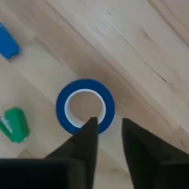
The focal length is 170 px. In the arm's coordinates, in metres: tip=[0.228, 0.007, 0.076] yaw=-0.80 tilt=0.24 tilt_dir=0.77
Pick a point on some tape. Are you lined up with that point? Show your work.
Tape: at (84, 85)
Going straight down, the gripper lands at: (104, 104)
Gap right in the image ≈ -0.021 m
Gap up in the image ≈ 0.020 m
Image right, in the arm's axes = (cos(yaw), sin(yaw)) = (cos(-0.80), sin(-0.80)) = (0.697, -0.717)
Image up, in the arm's axes = (-sin(yaw), cos(yaw)) = (0.717, 0.697)
Move = gap right × image right + gap up × image up = -0.021 × (0.697, -0.717) + 0.020 × (0.717, 0.697) = (0.000, 0.029) m
Target = tip + move = (0.228, 0.007) + (0.000, 0.029) = (0.228, 0.036) m
Length of the move = √(0.000² + 0.029²) = 0.029 m
Lined up (within 0.02 m)? 0.029 ≥ 0.02, so no
